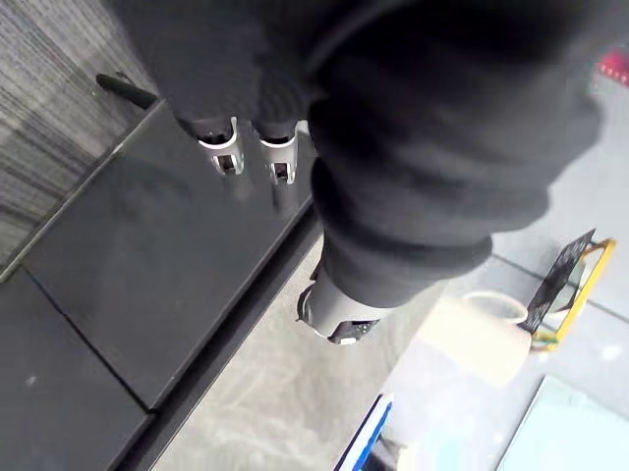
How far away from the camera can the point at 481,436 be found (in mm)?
642

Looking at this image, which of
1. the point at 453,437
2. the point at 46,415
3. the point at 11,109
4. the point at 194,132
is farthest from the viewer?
the point at 453,437

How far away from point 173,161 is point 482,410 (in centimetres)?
77.7

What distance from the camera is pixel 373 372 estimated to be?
0.279 metres

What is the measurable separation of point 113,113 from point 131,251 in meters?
0.462

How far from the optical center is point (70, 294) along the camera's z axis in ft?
1.216

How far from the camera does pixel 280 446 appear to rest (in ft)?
0.890

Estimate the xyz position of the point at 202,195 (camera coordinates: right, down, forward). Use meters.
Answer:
(-0.159, -0.067, 0.387)

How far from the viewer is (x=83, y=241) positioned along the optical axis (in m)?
0.398

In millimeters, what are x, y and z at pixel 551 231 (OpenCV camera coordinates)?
(586, -41, 767)

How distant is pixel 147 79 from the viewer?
67.0cm

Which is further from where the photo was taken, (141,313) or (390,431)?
(390,431)

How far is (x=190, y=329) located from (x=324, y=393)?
16.1 cm

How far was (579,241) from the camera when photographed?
2.215 ft

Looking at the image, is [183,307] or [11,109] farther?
[11,109]

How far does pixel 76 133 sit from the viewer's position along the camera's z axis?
61.4 centimetres

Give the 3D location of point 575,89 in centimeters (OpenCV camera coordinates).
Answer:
(4.4, -2.7, 5.1)

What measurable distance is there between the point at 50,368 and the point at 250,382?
0.247 m

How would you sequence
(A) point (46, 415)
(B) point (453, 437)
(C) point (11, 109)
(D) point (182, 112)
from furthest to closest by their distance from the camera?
(B) point (453, 437)
(C) point (11, 109)
(A) point (46, 415)
(D) point (182, 112)

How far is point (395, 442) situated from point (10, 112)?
993 millimetres

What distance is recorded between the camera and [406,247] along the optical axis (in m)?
0.061

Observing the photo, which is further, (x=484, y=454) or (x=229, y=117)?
(x=484, y=454)

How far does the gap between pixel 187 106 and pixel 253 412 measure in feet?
0.948
